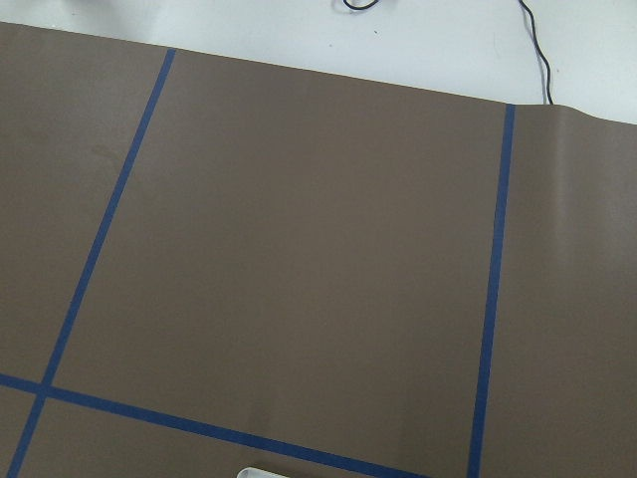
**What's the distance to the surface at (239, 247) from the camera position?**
Around 47.4 cm

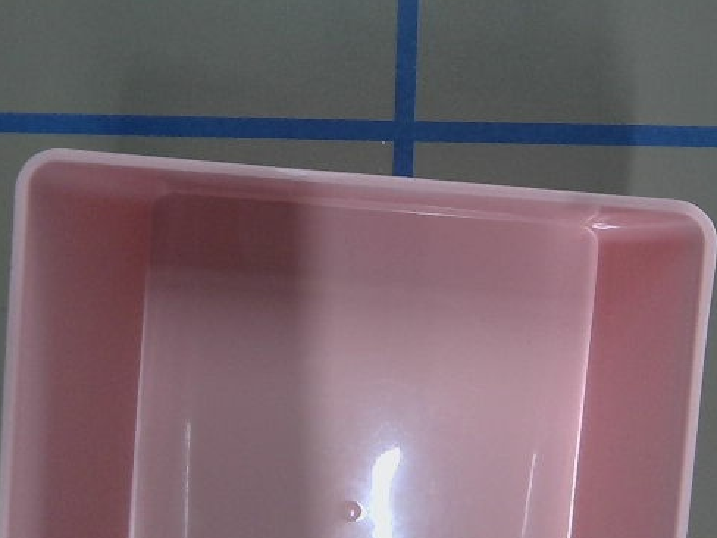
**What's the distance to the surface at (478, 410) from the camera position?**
Around 33.7 cm

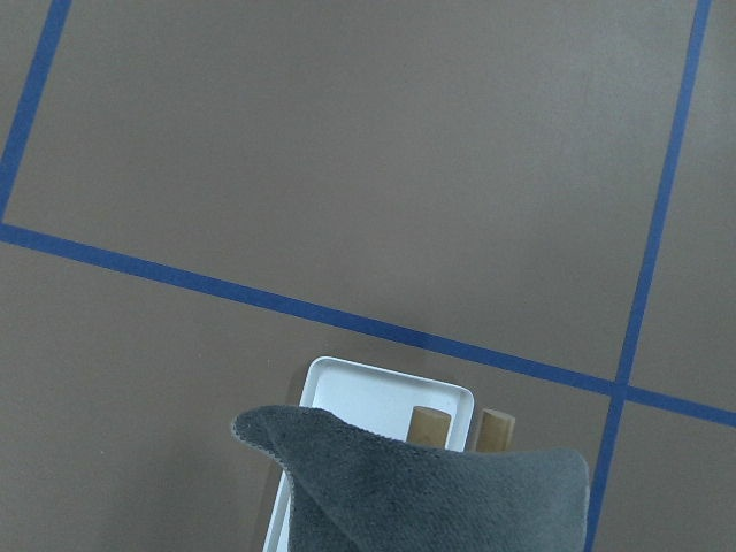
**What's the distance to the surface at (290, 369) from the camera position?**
Around 32.4 cm

